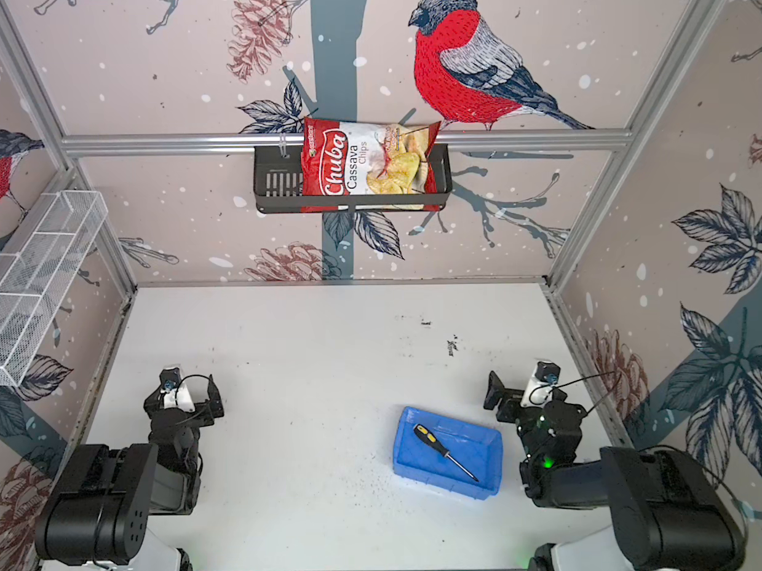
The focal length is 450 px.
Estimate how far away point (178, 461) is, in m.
0.71
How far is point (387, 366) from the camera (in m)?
1.06
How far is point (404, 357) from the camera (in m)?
1.08
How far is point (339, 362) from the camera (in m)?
1.07
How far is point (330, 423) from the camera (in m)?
0.97
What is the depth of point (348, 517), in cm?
85.2
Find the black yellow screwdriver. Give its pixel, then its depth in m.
(427, 435), 0.919 m
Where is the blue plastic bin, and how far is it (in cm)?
(480, 449), 92.0 cm
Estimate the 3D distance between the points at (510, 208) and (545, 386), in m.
0.52
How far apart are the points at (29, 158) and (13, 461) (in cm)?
57.9
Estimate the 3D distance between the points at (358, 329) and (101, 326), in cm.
67.5
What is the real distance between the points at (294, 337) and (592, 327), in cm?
74.4
